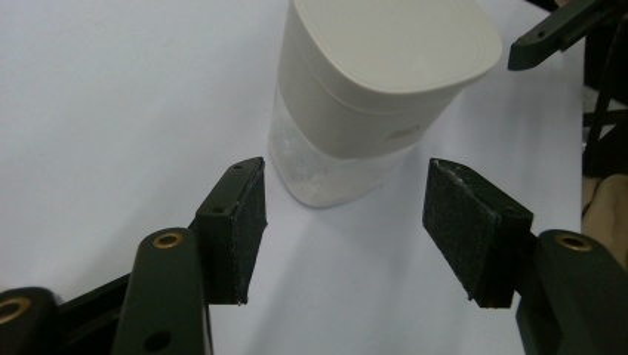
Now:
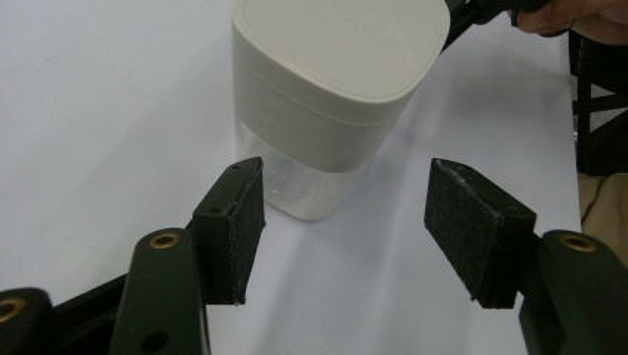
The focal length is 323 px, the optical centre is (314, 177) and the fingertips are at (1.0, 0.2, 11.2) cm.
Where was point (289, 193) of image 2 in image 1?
[302, 177]
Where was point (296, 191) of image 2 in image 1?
[309, 177]
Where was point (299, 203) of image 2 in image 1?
[311, 188]
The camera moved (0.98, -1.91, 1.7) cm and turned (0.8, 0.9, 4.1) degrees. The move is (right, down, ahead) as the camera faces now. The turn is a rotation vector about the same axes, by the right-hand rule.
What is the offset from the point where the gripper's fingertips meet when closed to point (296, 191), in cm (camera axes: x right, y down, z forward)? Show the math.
In image 1: (309, 177)
Lens distortion: small
Corrected for the turn = (309, 177) rotated by (-0.8, -0.9, -4.1) degrees = (304, 182)
Disparity in y = 182 − 191 = -9 px, too small to triangulate
Depth ≈ 17.7 cm
Right of the camera = (x − centre x) × depth / focal length = (296 − 314) × 17.7 / 323 = -1.0 cm
Down from the camera = (y − centre y) × depth / focal length = (191 − 177) × 17.7 / 323 = 0.8 cm
Offset = (right, down, depth) − fingertips = (-1.0, 0.8, 17.7) − (1.0, 0.2, 11.2) = (-2.0, 0.6, 6.5) cm
Between the fingers? no
